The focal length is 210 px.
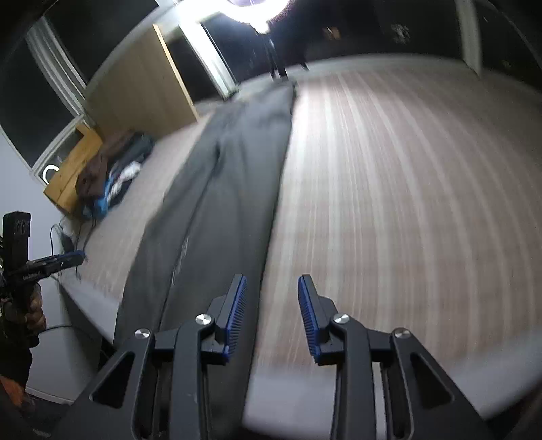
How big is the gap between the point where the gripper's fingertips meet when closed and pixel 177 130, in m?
0.71

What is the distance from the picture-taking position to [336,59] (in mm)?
503

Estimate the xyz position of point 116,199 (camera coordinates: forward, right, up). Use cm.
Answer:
(48.5, -44.9, 7.5)

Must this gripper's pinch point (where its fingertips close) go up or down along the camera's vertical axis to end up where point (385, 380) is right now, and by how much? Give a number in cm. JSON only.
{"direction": "down", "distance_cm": 2.2}

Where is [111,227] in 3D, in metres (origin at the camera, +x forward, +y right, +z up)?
(0.428, -0.414, -0.005)

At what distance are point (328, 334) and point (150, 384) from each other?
0.07m

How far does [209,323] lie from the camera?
7.2 centimetres

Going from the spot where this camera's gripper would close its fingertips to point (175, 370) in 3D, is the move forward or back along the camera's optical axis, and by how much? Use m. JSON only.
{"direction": "back", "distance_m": 0.081}

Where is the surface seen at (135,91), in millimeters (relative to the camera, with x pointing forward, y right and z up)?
(556, -523, 519)

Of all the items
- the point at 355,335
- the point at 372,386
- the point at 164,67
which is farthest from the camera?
the point at 164,67

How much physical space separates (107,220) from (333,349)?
63.4 cm

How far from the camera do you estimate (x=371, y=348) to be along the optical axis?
2.41 inches

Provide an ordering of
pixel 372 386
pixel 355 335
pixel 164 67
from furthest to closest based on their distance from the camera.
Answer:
1. pixel 164 67
2. pixel 355 335
3. pixel 372 386

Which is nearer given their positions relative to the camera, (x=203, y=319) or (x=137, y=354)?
(x=137, y=354)

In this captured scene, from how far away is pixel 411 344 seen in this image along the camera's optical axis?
0.05 meters

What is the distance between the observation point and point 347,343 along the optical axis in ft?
0.20

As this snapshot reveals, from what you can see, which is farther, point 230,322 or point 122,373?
point 230,322

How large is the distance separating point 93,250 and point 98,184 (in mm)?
193

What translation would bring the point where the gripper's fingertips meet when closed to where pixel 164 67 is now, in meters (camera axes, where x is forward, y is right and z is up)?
(0.355, -0.358, 0.570)

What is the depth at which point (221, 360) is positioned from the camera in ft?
0.21

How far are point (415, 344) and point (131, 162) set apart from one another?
0.73 metres

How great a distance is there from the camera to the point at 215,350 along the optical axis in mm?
64

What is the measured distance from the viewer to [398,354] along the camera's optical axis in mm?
52

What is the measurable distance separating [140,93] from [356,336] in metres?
0.91

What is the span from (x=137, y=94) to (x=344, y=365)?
36.53 inches

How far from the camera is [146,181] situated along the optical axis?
18.66 inches

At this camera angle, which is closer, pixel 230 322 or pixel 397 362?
pixel 397 362
